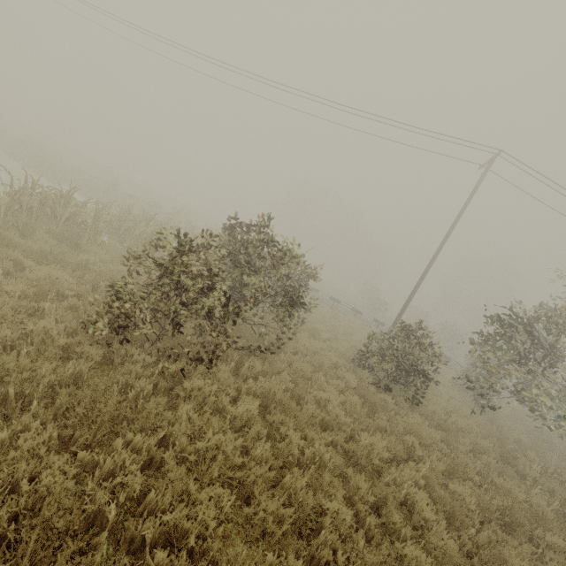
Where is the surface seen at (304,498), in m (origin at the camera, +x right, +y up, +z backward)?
(0.31, -3.09, -4.05)

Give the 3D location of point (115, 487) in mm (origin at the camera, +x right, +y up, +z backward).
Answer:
(-1914, -2338, -3232)

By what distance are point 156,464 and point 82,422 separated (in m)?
1.08

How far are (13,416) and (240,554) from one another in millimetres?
3149

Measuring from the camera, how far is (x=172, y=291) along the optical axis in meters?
5.45

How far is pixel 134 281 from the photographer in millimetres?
5773

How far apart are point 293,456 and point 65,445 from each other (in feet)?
11.4

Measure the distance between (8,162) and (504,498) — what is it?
33.5 m

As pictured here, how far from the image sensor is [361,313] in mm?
23578

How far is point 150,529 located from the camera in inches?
113

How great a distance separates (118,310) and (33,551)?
3.15 meters

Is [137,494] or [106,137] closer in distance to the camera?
[137,494]

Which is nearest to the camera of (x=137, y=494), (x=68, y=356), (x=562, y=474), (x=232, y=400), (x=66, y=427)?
(x=137, y=494)

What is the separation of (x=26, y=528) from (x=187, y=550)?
1563 millimetres

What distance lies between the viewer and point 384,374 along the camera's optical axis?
433 inches

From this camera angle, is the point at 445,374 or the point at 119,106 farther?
the point at 119,106

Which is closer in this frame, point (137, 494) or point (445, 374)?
point (137, 494)

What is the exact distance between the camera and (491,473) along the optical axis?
24.3 ft

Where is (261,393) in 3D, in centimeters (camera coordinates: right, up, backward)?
(-49, -250, -638)

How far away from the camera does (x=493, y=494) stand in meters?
6.79

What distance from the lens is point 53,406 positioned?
13.1 ft

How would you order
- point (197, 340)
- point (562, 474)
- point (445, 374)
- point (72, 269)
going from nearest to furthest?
point (197, 340), point (72, 269), point (562, 474), point (445, 374)
